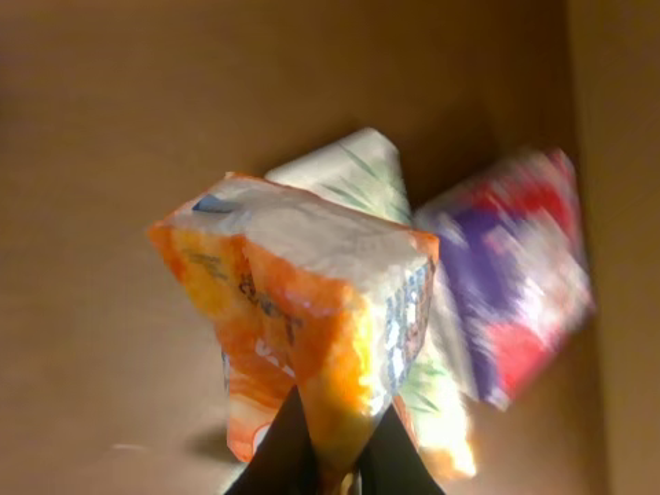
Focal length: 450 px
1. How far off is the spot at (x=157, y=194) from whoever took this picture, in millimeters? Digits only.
214
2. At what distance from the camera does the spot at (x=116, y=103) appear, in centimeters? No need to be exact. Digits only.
20
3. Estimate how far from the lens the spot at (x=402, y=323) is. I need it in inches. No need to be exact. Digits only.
3
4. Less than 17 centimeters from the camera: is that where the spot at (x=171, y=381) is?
no
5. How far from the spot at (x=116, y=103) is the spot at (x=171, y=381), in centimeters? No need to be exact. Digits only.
14
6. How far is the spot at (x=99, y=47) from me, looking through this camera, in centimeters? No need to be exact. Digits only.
20
